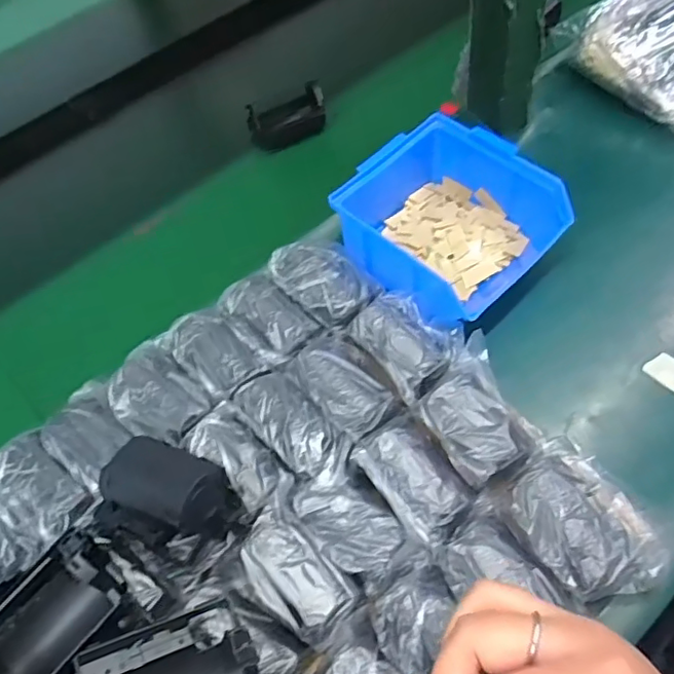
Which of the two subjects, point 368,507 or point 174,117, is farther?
point 174,117

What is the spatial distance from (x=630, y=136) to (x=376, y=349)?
0.327 meters

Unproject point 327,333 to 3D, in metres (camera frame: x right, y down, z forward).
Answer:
(-0.006, -0.002, 0.411)

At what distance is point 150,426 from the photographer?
0.372 m

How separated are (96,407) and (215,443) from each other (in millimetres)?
85

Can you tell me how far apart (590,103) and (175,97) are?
44.9 cm

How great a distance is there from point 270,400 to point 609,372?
0.244m

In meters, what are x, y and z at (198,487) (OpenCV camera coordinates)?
(-0.073, 0.080, 0.313)

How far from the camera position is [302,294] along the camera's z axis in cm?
40.6

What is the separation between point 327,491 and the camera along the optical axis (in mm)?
328

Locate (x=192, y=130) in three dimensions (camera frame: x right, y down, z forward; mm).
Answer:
(-166, -238, 715)

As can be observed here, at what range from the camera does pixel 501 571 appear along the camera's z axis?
298mm

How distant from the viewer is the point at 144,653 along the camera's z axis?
272mm

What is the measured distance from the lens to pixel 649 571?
30.6cm

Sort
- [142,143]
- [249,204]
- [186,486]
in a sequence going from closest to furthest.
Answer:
[186,486], [249,204], [142,143]

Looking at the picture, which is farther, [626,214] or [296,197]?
[296,197]

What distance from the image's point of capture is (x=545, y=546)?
12.00 inches

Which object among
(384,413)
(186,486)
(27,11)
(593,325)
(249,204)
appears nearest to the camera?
(186,486)

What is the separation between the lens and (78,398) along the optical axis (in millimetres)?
384

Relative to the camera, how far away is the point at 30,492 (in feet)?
1.151

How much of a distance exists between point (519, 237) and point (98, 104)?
18.72 inches

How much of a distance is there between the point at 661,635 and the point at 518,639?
0.272 metres

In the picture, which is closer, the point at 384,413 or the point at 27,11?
the point at 384,413
